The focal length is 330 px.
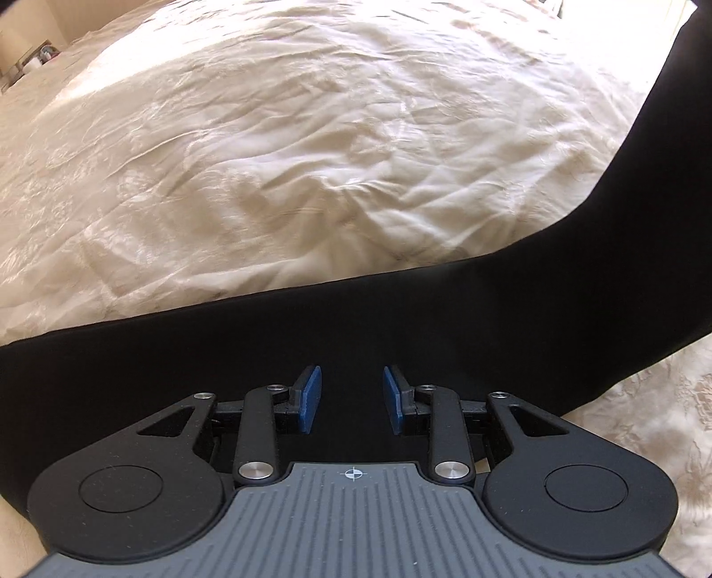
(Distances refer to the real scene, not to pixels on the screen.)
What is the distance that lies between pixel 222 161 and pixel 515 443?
0.285 meters

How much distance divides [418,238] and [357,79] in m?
0.209

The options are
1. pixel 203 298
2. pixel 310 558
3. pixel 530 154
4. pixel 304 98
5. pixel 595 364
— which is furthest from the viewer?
pixel 304 98

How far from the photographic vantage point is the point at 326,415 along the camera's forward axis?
173 mm

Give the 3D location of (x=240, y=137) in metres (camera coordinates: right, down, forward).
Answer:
(-0.104, -0.148, 0.269)

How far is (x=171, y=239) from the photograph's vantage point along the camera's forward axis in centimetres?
23.1

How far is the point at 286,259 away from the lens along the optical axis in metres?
0.222

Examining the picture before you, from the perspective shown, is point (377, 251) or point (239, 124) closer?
point (377, 251)

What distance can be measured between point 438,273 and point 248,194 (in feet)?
0.503

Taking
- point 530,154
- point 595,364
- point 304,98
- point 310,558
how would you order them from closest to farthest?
point 310,558 < point 595,364 < point 530,154 < point 304,98

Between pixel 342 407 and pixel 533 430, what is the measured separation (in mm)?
114

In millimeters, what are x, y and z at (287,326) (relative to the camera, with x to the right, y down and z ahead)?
(-38, 17, 187)

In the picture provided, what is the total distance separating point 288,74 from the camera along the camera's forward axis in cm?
30.4

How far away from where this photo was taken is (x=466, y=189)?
234mm

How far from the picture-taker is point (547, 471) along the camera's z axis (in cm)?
5.4

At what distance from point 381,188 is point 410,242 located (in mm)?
47

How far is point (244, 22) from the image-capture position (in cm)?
41.4

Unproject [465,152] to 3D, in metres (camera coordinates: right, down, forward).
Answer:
(0.095, -0.122, 0.249)

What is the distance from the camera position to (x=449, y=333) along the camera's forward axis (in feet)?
0.609

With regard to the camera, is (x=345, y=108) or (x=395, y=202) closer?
(x=395, y=202)

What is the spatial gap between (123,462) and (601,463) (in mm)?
108

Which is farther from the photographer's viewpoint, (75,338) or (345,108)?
(345,108)

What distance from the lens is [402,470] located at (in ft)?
0.202
